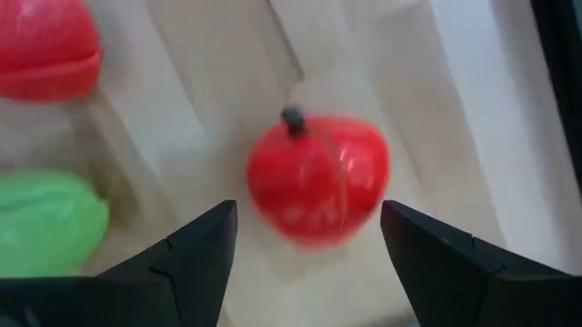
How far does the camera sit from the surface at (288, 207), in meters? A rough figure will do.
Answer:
0.11m
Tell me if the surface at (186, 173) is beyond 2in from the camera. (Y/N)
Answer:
Y
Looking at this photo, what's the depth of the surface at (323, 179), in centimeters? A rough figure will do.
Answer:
10cm
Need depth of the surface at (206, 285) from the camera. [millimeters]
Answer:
74mm
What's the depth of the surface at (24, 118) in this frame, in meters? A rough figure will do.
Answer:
0.14m
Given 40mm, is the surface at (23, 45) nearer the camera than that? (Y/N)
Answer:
N
